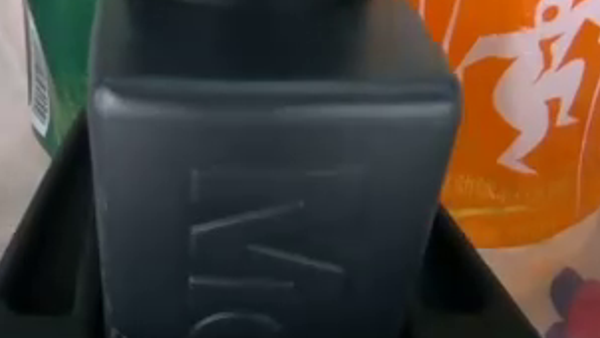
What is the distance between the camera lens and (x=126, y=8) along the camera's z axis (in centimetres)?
6.4

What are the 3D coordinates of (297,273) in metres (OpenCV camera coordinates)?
(-0.001, 0.011, 0.068)

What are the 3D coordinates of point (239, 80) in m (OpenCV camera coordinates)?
(-0.005, -0.008, 0.056)

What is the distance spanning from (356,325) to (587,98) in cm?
8.6

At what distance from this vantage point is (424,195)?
0.213 ft

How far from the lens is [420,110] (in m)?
0.059

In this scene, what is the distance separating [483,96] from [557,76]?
0.046 ft

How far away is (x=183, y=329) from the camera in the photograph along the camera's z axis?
0.070 meters

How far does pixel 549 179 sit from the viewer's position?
14.4cm

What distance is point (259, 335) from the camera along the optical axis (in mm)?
72

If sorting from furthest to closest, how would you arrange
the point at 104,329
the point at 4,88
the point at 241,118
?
the point at 4,88 → the point at 104,329 → the point at 241,118

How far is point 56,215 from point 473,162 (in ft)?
0.283

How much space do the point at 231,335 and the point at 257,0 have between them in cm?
3.6

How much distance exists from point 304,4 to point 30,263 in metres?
0.048

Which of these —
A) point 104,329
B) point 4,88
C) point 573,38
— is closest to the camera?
point 104,329

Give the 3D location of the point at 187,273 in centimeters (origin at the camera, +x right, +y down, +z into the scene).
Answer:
(-1.2, 1.1, 6.5)

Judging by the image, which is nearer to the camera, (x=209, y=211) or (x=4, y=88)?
(x=209, y=211)

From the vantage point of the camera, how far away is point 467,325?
0.273 feet

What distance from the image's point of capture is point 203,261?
0.213ft

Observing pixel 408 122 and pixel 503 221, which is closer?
pixel 408 122

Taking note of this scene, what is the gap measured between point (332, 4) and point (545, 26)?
7.2cm

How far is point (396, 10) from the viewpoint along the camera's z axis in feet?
0.232

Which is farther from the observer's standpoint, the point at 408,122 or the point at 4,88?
the point at 4,88
